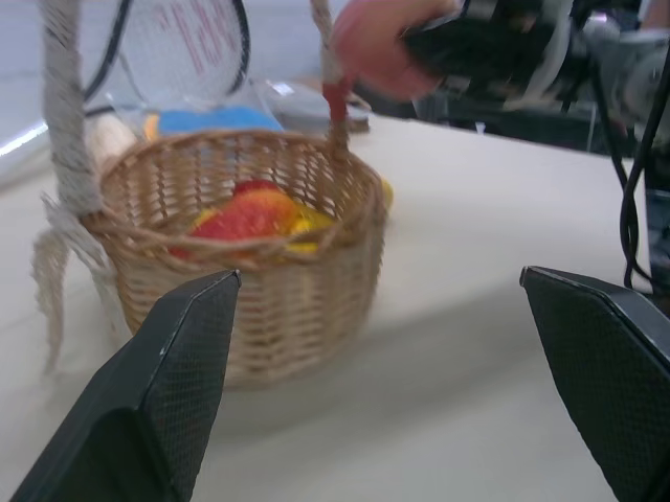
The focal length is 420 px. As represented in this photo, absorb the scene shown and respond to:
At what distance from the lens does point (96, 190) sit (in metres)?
0.214

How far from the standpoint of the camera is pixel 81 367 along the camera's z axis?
0.250 metres

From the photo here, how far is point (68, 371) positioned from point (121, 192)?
116mm

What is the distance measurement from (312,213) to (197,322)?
0.286m

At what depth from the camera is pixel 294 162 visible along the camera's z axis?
1.189ft

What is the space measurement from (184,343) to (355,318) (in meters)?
0.201

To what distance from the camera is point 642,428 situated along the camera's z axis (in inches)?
2.46

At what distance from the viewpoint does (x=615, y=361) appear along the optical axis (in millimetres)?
68

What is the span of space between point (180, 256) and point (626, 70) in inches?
11.53

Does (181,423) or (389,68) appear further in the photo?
(389,68)

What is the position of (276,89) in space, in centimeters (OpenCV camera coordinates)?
(-10.5, -30.2, 76.0)

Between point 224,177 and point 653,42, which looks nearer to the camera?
point 653,42

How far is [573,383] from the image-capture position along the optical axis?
8.1cm

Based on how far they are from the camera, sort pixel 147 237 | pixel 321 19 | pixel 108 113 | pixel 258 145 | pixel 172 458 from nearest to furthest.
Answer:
pixel 172 458, pixel 147 237, pixel 321 19, pixel 258 145, pixel 108 113

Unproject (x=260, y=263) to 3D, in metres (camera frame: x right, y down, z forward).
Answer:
(-0.036, 0.005, 0.203)

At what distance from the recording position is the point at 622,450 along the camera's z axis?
0.219 feet

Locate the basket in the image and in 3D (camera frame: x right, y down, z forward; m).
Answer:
[263, 303], at (-0.037, 0.027, 0.216)

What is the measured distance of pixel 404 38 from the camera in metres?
0.243
